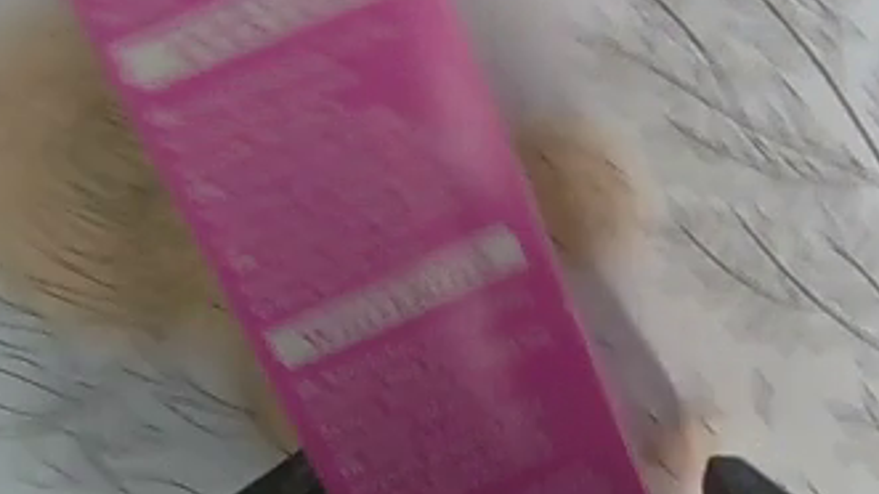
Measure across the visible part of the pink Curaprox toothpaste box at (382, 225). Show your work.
Physical size: about 3.1 cm
Opposite edges: (233, 303), (513, 158)
Size in pixels = sqrt((513 - 233)^2 + (303 - 158)^2) = 315 px
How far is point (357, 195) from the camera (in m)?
0.101
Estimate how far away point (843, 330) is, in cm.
16.0
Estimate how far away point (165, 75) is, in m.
0.094
